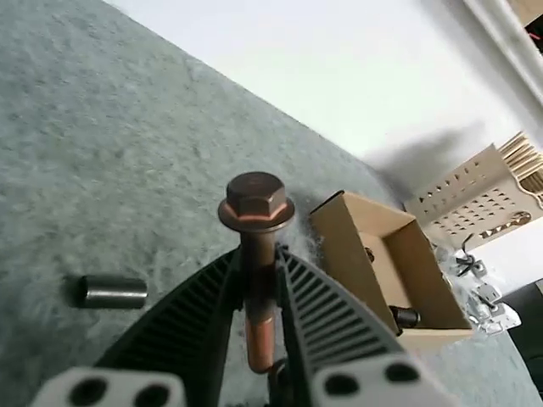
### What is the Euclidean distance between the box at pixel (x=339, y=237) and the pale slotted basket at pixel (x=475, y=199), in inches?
Around 12.6 inches, point to point.

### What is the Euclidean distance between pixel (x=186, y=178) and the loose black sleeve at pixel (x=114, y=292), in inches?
Around 5.1 inches, point to point.

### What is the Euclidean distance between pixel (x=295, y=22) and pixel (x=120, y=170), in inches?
Around 10.8 inches, point to point.

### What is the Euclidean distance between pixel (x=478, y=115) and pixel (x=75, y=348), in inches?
Around 23.9 inches, point to point.

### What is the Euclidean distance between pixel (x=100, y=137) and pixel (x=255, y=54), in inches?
Around 9.5 inches, point to point.

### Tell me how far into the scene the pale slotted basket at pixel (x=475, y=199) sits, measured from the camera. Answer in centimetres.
Around 58.0 centimetres.

